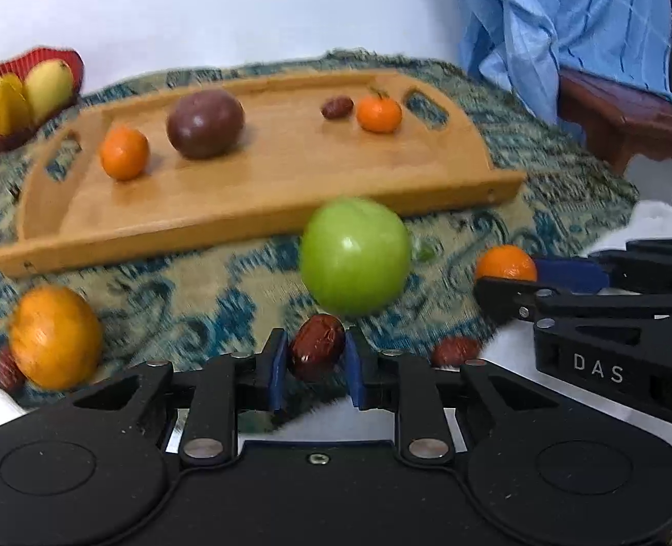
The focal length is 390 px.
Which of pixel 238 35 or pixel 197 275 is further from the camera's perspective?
pixel 238 35

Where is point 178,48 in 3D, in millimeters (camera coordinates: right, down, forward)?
(-297, -424, 594)

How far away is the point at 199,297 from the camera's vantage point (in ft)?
0.670

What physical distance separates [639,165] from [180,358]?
738mm

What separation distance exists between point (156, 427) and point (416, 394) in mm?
59

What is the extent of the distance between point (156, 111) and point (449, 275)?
0.349 m

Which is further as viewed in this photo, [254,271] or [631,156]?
[631,156]

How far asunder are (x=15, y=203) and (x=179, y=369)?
0.257 m

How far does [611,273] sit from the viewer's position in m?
0.159

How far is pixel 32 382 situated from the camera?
14.0cm

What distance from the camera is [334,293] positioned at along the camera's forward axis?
0.183 metres

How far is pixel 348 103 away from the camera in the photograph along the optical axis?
1.091 feet

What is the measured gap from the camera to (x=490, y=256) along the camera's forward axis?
0.195 metres

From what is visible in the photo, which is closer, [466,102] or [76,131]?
[76,131]

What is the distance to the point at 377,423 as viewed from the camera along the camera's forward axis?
0.157 m

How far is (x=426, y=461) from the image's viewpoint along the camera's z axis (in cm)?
6.0

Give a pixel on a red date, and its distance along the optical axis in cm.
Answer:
(317, 345), 13.7 cm

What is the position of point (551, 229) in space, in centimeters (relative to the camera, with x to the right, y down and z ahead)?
(16.1, -2.9, 25.3)
